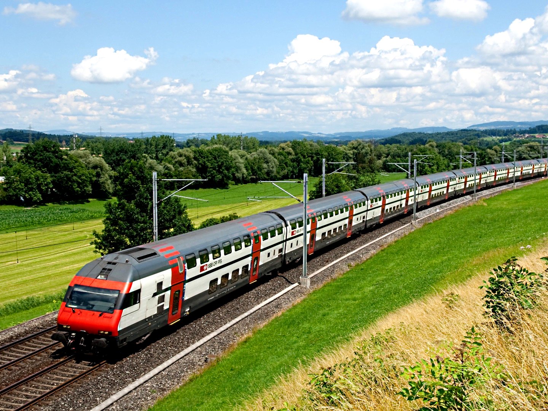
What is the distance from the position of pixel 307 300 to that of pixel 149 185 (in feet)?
74.6

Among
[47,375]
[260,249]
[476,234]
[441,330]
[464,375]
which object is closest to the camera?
[464,375]

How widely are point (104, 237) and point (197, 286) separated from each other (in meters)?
21.7

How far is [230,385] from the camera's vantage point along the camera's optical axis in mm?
18734

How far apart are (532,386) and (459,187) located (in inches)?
2644

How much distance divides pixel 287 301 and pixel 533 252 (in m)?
13.8

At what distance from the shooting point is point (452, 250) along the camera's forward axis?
113 ft

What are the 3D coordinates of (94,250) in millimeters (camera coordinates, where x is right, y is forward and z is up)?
(-15987, 43906, -4010)

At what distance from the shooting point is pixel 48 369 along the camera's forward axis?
2068cm

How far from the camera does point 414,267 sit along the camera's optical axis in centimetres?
3187

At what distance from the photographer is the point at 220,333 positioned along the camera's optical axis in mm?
24451

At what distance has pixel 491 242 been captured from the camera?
3365 cm

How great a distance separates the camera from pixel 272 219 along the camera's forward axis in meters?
33.1

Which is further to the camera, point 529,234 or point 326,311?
point 529,234

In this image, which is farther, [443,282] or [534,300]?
[443,282]

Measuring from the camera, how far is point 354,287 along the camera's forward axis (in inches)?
1180

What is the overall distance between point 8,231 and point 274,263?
6234cm

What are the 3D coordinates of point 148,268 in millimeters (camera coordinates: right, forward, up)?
(-5646, 22099, -2840)

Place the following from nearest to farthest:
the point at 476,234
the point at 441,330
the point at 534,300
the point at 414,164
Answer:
the point at 534,300, the point at 441,330, the point at 476,234, the point at 414,164

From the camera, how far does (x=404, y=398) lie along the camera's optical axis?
30.6 ft

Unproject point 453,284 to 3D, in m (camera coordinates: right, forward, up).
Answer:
(8.65, 22.79, -3.82)

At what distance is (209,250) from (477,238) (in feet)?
73.0
